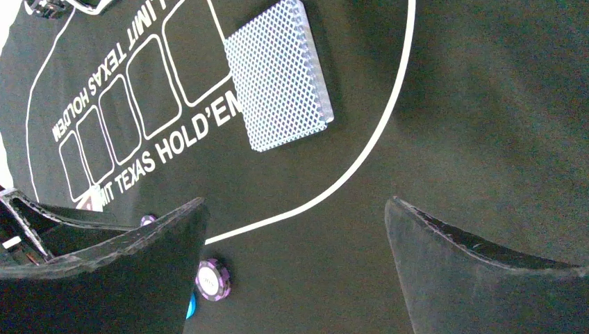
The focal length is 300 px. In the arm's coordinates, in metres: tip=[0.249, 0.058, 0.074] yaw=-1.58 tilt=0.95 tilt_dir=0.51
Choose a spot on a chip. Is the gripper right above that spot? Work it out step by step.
Chip: at (213, 283)
Spot straight below the gripper: (352, 184)
Gap right in the image ~ -0.134 m
Gap up in the image ~ -0.104 m
Image right, in the arm's axes = (cos(yaw), sin(yaw)) = (cos(-1.58), sin(-1.58)) = (-0.009, -1.000)
Image up, in the arm's axes = (-sin(yaw), cos(yaw)) = (1.000, -0.009)
Move = gap right * image right + gap up * image up = -0.134 * (-0.009, -1.000) + (-0.104) * (1.000, -0.009) = (-0.103, 0.135) m
Target = tip + move = (0.249, 0.058) + (-0.103, 0.135) = (0.146, 0.193) m
Length of the move = sqrt((-0.103)**2 + 0.135**2) = 0.170 m
Lined up (within 0.02 m)? 0.170 >= 0.02, so no
